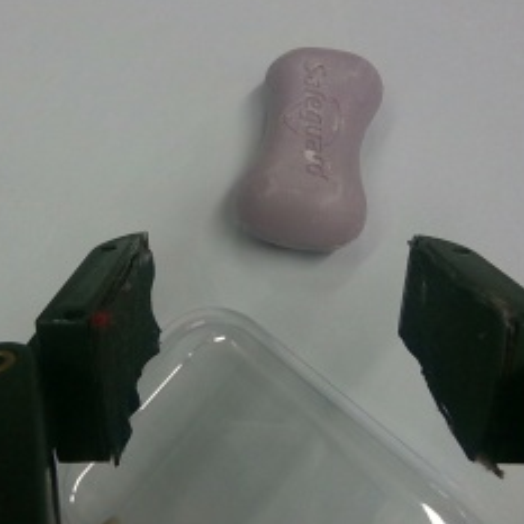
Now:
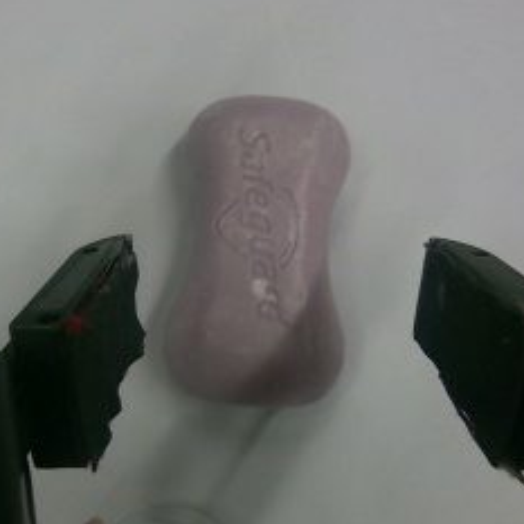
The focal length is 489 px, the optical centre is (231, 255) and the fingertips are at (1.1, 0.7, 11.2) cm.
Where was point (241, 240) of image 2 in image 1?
[300, 126]
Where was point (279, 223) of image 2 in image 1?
[328, 119]
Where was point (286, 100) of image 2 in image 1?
[339, 50]
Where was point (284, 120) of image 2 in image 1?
[337, 58]
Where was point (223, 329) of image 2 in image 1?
[282, 176]
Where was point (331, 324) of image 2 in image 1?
[358, 189]
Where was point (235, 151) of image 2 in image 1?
[300, 74]
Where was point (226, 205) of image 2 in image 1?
[290, 106]
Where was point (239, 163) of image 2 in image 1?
[303, 81]
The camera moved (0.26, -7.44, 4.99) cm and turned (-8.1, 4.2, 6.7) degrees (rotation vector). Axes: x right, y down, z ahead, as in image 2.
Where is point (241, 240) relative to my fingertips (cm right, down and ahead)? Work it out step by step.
In image 1: (300, 126)
Lens distortion: small
With the camera's turn undone = (300, 126) rotated by (8.1, -4.2, -6.7) degrees = (246, 44)
Shift in y = 44 - 240 = -196 px
Pixels from centre = 44 - 255 = -211 px
Depth = (focal length · move down - pixels from centre · move ahead) / shift = (489 · (-7.44) - (-211) · 4.99) / (-196) = (-3638.16 - (-1052.89)) / (-196) = -2585.27 / (-196) = 13.2 cm
Right of the camera = (x - centre x) · depth / focal length = (241 - 231) · 13.2 / 489 = 0.3 cm
Down from the camera = (y - centre y) · depth / focal length = (240 - 255) · 13.2 / 489 = -0.4 cm
Offset = (right, down, depth) - fingertips = (0.3, -0.4, 13.2) - (1.1, 0.7, 11.2) = (-0.8, -1.1, 2.0) cm
Would closing now pinch that exact spot? no
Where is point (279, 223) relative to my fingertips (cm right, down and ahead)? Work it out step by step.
In image 1: (328, 119)
Lens distortion: small
With the camera's turn undone = (328, 119) rotated by (8.1, -4.2, -6.7) degrees = (274, 34)
Shift in y = 34 - 223 = -189 px
Pixels from centre = 34 - 255 = -221 px
Depth = (focal length · move down - pixels from centre · move ahead) / shift = (489 · (-7.44) - (-221) · 4.99) / (-189) = (-3638.16 - (-1102.79)) / (-189) = -2535.37 / (-189) = 13.4 cm
Right of the camera = (x - centre x) · depth / focal length = (279 - 231) · 13.4 / 489 = 1.3 cm
Down from the camera = (y - centre y) · depth / focal length = (223 - 255) · 13.4 / 489 = -0.9 cm
Offset = (right, down, depth) - fingertips = (1.3, -0.9, 13.4) - (1.1, 0.7, 11.2) = (0.2, -1.6, 2.2) cm
Would closing now pinch that exact spot? no
